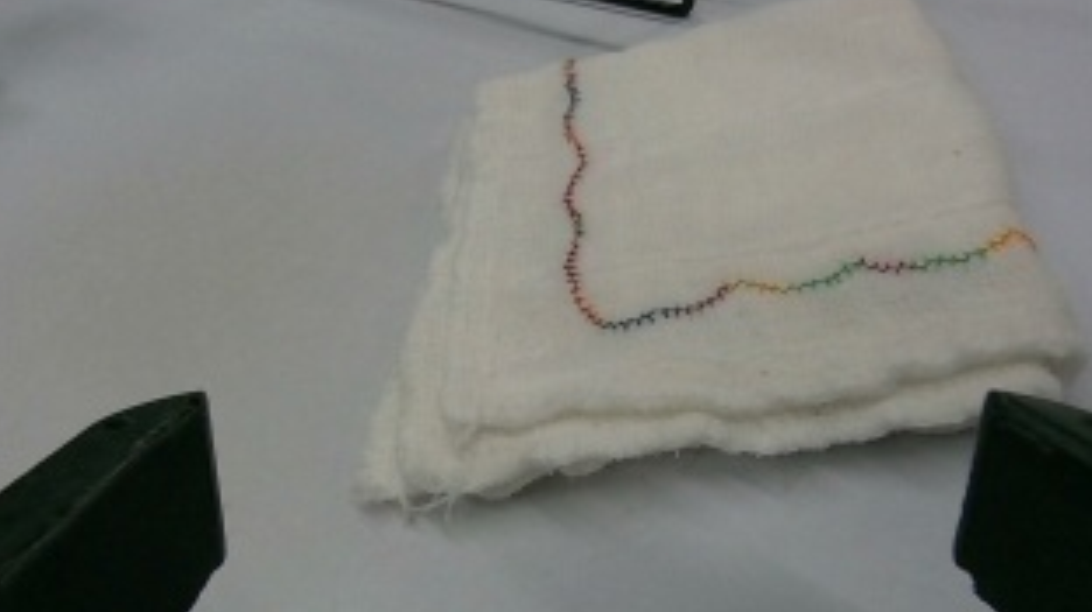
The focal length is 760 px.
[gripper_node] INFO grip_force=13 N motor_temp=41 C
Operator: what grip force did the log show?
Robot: The log shows a grip force of 13 N.
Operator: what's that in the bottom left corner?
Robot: It's one of the gripper's dark fingers.
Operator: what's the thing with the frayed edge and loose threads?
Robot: a folded white cloth
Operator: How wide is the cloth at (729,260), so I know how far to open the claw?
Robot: roughly 131 mm
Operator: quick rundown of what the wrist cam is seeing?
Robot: A folded off-white fabric item with a line of multicoloured stitching rests on a pale, plain surface. Two dark gripper fingers come in at the lower left and lower right corners. Part of a black-edged object is cut off at the top of the frame.
